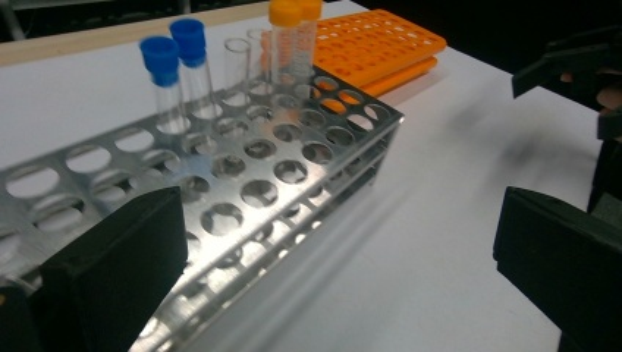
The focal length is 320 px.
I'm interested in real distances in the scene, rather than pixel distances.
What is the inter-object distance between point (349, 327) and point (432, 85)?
361 millimetres

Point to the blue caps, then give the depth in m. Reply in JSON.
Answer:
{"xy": [176, 50], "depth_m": 0.150}

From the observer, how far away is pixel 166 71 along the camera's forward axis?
0.152m

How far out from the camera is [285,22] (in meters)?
0.199

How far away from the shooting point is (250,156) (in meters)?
0.176

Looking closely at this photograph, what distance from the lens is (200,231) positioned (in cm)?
13.8

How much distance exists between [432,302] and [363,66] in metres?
0.239

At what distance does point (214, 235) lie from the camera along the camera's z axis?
0.139m

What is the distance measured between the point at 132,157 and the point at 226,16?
0.462 metres

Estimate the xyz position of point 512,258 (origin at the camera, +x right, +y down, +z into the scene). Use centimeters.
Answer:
(5.0, 2.0, 7.8)

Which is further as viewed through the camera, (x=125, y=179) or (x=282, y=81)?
(x=282, y=81)

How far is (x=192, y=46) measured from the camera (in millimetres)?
156

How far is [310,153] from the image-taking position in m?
0.190

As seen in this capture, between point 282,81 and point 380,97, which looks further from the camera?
point 380,97

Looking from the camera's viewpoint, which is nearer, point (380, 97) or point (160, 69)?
point (160, 69)

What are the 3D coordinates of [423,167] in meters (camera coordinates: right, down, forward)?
(0.111, -0.008, 0.315)

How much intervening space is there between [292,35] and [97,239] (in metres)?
0.183

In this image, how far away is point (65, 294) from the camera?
0.165ft

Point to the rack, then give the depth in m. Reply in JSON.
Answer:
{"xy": [242, 182], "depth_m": 0.161}
